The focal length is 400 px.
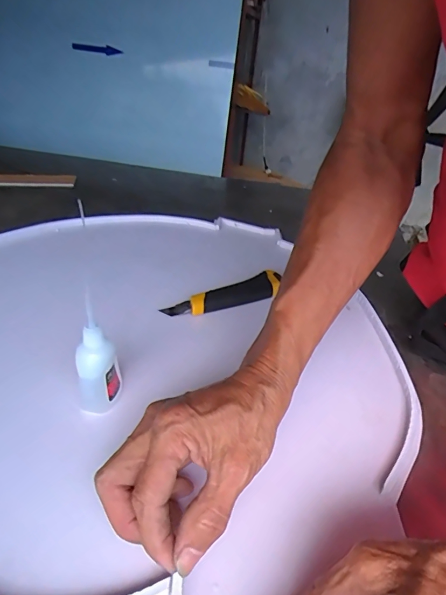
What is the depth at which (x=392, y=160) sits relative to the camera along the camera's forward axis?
33.0 cm

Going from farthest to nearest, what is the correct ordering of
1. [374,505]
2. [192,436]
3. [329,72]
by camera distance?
[329,72] → [374,505] → [192,436]

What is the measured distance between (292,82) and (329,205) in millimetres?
1818

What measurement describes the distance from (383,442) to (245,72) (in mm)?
1787

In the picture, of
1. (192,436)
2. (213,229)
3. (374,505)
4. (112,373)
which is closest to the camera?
(192,436)

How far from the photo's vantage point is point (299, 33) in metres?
1.754

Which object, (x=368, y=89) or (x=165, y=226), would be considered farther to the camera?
(x=165, y=226)

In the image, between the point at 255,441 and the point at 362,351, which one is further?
the point at 362,351

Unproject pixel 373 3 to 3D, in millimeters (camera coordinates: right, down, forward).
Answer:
(97, -190, 256)

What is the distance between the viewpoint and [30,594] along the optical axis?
22.2 centimetres

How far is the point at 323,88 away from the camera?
6.362 feet

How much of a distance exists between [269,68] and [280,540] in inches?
75.89

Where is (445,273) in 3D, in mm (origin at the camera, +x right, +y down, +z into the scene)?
(215, -23, 381)

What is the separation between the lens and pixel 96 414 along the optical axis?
332 millimetres

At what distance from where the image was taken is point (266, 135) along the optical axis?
1.909 m

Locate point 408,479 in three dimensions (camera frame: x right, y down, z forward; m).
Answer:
(0.141, 0.139, 0.302)

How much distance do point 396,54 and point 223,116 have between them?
2.134 m

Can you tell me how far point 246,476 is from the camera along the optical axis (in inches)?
9.27

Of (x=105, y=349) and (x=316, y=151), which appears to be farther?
(x=316, y=151)

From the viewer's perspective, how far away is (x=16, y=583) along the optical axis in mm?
227

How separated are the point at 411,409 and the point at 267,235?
1.194 feet

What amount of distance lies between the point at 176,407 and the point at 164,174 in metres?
0.694

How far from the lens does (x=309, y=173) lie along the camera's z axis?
6.874ft
